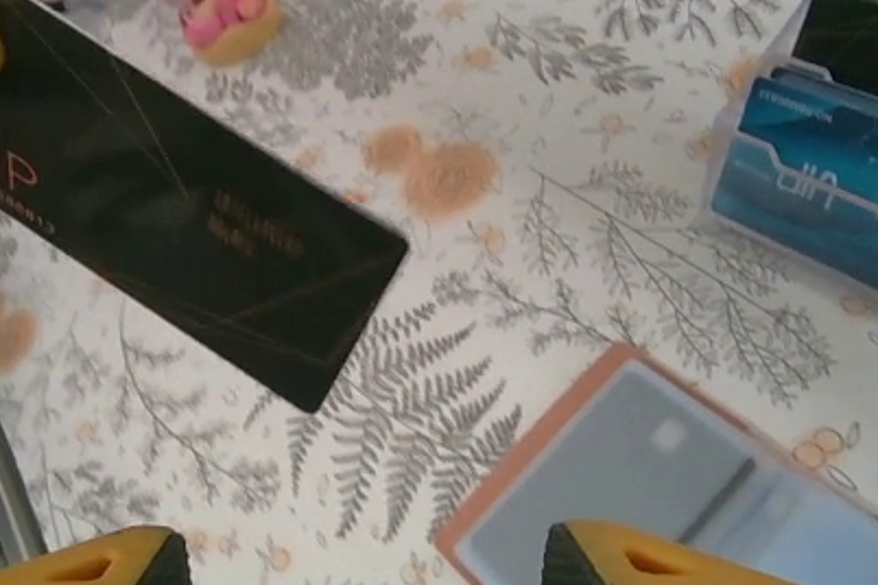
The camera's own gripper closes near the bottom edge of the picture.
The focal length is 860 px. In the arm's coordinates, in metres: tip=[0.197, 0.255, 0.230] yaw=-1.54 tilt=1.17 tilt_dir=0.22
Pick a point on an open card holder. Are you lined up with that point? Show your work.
Open card holder: at (689, 485)
Spot straight below the gripper: below the picture
Gap right in the picture ≈ 0.024 m
Gap up in the picture ≈ 0.084 m
Picture right, in the arm's axes = (cos(yaw), sin(yaw)) = (cos(-1.54), sin(-1.54)) = (0.031, -1.000)
Picture up, in the arm's axes = (-sin(yaw), cos(yaw)) = (1.000, 0.031)
Move = gap right * picture right + gap up * picture up = 0.024 * (0.031, -1.000) + 0.084 * (1.000, 0.031) = (0.085, -0.021) m
Target = tip + move = (0.197, 0.255) + (0.085, -0.021) = (0.282, 0.234) m
Length of the move = sqrt(0.085^2 + (-0.021)^2) = 0.088 m
Lined up (within 0.02 m)? 0.088 >= 0.02, so no
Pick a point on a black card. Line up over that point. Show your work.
Black card: at (164, 221)
Spot straight below the gripper: below the picture
Gap right in the picture ≈ -0.030 m
Gap up in the picture ≈ 0.056 m
Picture right, in the arm's axes = (cos(yaw), sin(yaw)) = (cos(-1.54), sin(-1.54)) = (0.031, -1.000)
Picture up, in the arm's axes = (-sin(yaw), cos(yaw)) = (1.000, 0.031)
Move = gap right * picture right + gap up * picture up = -0.030 * (0.031, -1.000) + 0.056 * (1.000, 0.031) = (0.055, 0.032) m
Target = tip + move = (0.197, 0.255) + (0.055, 0.032) = (0.252, 0.287) m
Length of the move = sqrt(0.055^2 + 0.032^2) = 0.064 m
Lined up before moving (within 0.02 m)? 0.064 >= 0.02, so no
